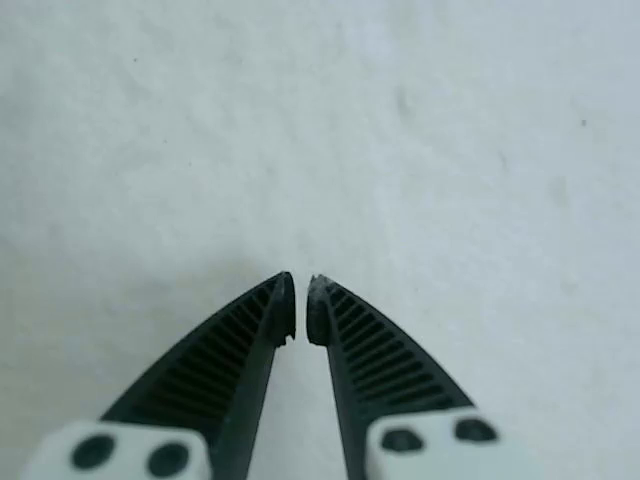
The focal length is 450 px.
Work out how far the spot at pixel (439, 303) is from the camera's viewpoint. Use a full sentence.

The estimated depth of the spot at pixel (439, 303) from the camera is 0.180 m.

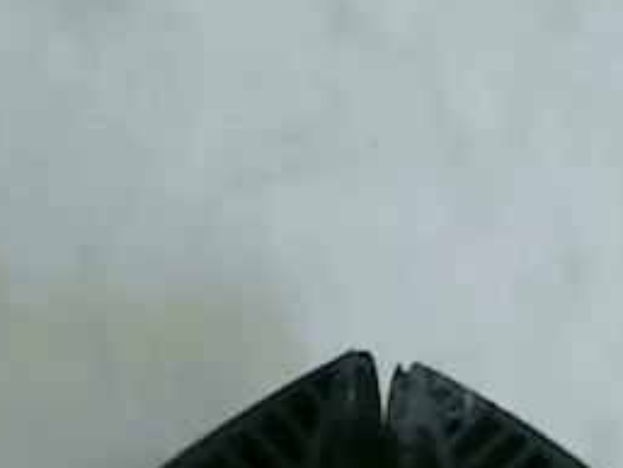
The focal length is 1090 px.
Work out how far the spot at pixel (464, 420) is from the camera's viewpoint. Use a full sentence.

The estimated depth of the spot at pixel (464, 420) from the camera is 0.118 m.

